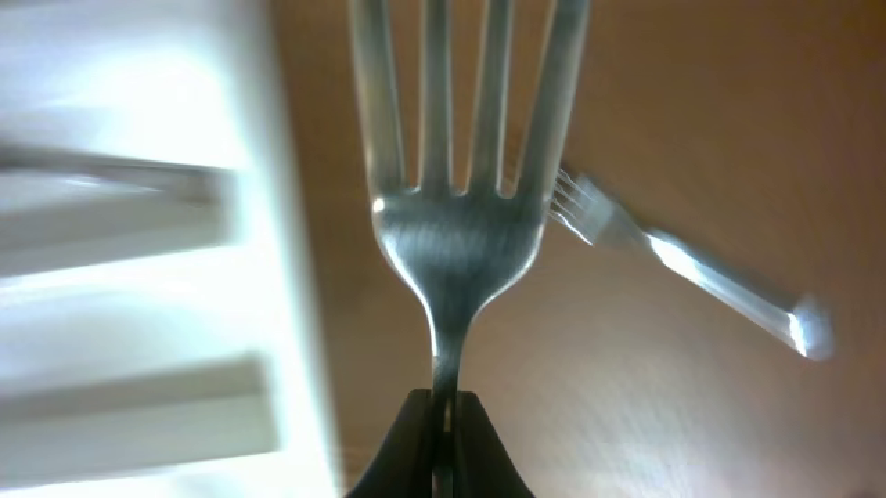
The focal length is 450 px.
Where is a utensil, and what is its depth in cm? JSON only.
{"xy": [586, 209], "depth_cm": 24.8}
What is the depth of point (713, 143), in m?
0.242
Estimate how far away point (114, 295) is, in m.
0.265
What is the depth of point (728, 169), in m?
0.244
